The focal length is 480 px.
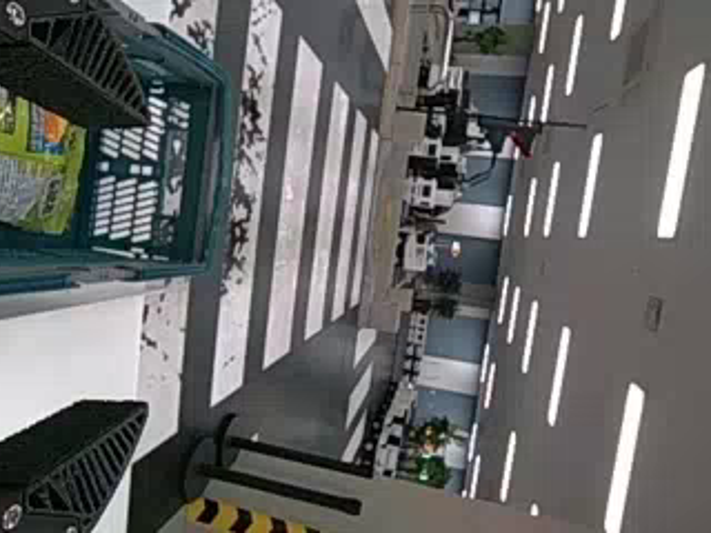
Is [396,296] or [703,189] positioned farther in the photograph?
[396,296]

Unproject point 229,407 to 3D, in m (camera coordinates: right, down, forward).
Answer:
(-0.748, 0.840, 2.828)

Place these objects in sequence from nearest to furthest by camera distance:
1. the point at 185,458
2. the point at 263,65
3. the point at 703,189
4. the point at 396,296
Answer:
1. the point at 185,458
2. the point at 263,65
3. the point at 703,189
4. the point at 396,296

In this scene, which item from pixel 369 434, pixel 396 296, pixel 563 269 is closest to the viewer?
pixel 563 269

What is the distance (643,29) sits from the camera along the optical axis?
4.95 meters

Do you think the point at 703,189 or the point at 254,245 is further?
the point at 703,189

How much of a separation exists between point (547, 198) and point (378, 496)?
709.6cm

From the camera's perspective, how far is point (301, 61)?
316.8cm

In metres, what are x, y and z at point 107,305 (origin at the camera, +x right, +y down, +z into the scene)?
(-0.302, 0.048, 0.570)

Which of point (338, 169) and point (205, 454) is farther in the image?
point (338, 169)

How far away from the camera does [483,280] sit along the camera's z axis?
46.147 feet

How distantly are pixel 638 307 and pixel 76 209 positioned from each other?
443.6 centimetres

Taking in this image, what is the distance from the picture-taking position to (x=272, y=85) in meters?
2.77

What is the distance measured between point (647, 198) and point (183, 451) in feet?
13.55

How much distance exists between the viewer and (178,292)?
82.91 inches

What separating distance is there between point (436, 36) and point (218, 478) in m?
9.16

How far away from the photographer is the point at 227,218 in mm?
2467

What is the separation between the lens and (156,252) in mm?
493

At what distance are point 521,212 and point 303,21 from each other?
9.47 m

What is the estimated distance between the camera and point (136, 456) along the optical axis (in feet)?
6.39

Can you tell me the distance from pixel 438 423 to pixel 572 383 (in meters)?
5.45

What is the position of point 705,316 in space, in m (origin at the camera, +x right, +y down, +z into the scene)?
(2.134, 0.306, 3.043)

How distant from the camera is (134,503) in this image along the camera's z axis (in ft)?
6.52
